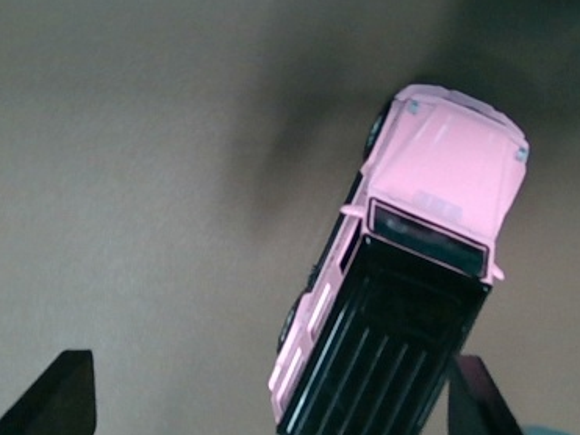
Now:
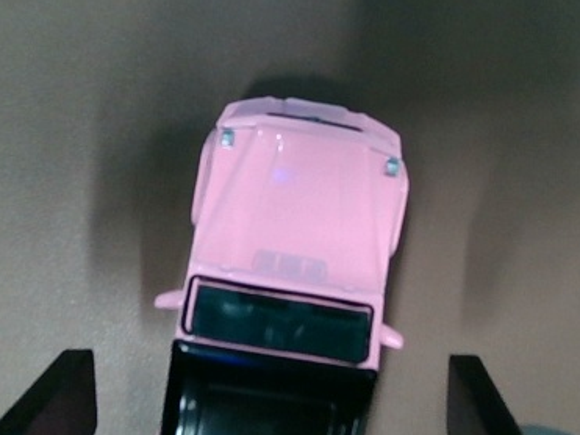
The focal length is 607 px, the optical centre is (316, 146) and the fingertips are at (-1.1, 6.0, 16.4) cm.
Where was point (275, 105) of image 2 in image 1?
[444, 93]
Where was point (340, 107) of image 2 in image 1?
[482, 103]
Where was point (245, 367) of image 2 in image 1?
[406, 262]
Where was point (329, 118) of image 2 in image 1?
[482, 110]
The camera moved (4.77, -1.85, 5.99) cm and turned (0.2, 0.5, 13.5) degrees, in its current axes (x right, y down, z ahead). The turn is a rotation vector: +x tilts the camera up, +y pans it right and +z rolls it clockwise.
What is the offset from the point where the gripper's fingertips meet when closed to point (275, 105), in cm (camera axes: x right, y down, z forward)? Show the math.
Same point in image 1: (444, 93)
Lens distortion: small
Without the rotation = (444, 93) rotated by (-0.2, -0.5, -13.5) degrees = (423, 67)
Disparity in x = 423 − 275 = 148 px
Pixels from centre = 423 − 316 = 107 px
Depth = (focal length × move right − pixels from centre × move ahead) / disparity = (607 × 4.77 − 107 × 5.99) / 148 = (2895.39 − 640.93) / 148 = 2254.46 / 148 = 15.2 cm
Right of the camera = (x − centre x) × depth / focal length = (275 − 316) × 15.2 / 607 = -1.0 cm
Down from the camera = (y − centre y) × depth / focal length = (105 − 146) × 15.2 / 607 = -1.0 cm
From the fingertips = (right, down, depth) − fingertips = (-1.0, -1.0, 15.2) − (-1.1, 6.0, 16.4) = (0.1, -7.0, -1.2) cm
Would the fingertips close on that exact spot? no
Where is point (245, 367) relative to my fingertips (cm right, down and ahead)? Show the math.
Same point in image 1: (406, 262)
Lens distortion: small
Without the rotation = (406, 262) rotated by (-0.2, -0.5, -13.5) degrees = (426, 240)
Disparity in x = 426 − 245 = 181 px
Pixels from centre = 426 − 316 = 110 px
Depth = (focal length × move right − pixels from centre × move ahead) / disparity = (607 × 4.77 − 110 × 5.99) / 181 = (2895.39 − 658.9) / 181 = 2236.49 / 181 = 12.4 cm
Right of the camera = (x − centre x) × depth / focal length = (245 − 316) × 12.4 / 607 = -1.5 cm
Down from the camera = (y − centre y) × depth / focal length = (367 − 146) × 12.4 / 607 = 4.5 cm
From the fingertips = (right, down, depth) − fingertips = (-1.5, 4.5, 12.4) − (-1.1, 6.0, 16.4) = (-0.4, -1.5, -4.0) cm
Would the fingertips close on that exact spot? no
